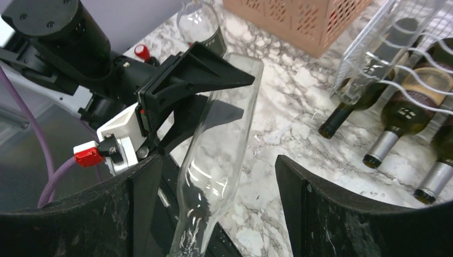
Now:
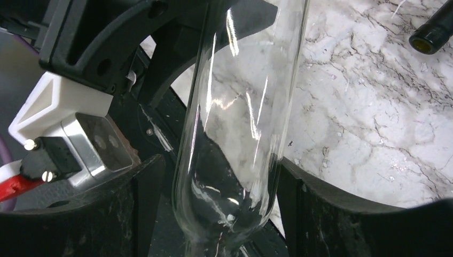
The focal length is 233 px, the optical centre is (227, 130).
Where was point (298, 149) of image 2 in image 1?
[263, 201]
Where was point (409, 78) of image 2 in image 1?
[326, 154]
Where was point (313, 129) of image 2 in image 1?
[272, 187]
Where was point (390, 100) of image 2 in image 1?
[317, 167]
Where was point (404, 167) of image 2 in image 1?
hidden
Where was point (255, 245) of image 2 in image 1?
out of view
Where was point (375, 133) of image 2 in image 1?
hidden
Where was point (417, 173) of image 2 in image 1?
hidden
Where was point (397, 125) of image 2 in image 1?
hidden
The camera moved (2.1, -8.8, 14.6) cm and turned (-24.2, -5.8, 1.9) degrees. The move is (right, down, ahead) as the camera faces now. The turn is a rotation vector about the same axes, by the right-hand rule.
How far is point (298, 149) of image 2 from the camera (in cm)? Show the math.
Match in image 1: (263, 201)
Lens distortion: small
With the camera's turn undone = (263, 201) rotated by (24.2, 5.8, -1.9) degrees = (287, 99)
Disparity in y = 99 - 149 = -50 px
Pixels from centre = 99 - 130 = -31 px
Depth = (focal length * move down - pixels from centre * move ahead) / disparity = (233 * (-8.8) - (-31) * 14.6) / (-50) = (-2050.4 - (-452.6)) / (-50) = -1597.8 / (-50) = 32.0 cm
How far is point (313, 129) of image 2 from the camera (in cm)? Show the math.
Match in image 1: (272, 187)
Lens distortion: small
With the camera's turn undone = (272, 187) rotated by (24.2, 5.8, -1.9) degrees = (297, 85)
Disparity in y = 85 - 129 = -44 px
Pixels from centre = 85 - 130 = -45 px
Depth = (focal length * move down - pixels from centre * move ahead) / disparity = (233 * (-8.8) - (-45) * 14.6) / (-44) = (-2050.4 - (-657)) / (-44) = -1393.4 / (-44) = 31.7 cm
